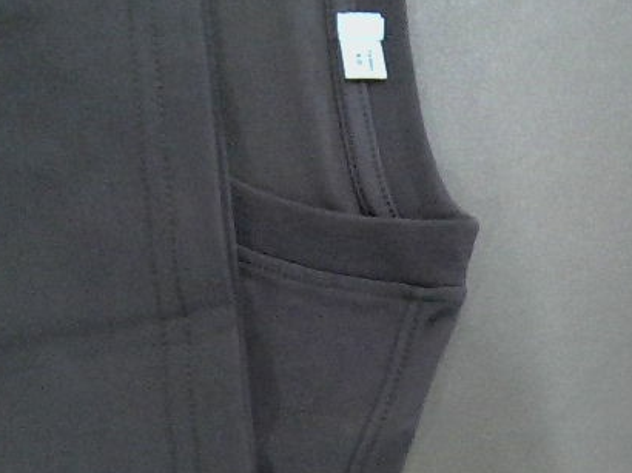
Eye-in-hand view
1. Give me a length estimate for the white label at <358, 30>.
My estimate is 1.9 cm.
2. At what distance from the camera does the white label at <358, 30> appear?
The camera is 20.4 cm from the white label at <358, 30>.
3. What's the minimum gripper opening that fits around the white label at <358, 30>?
It measures about 1.2 cm.
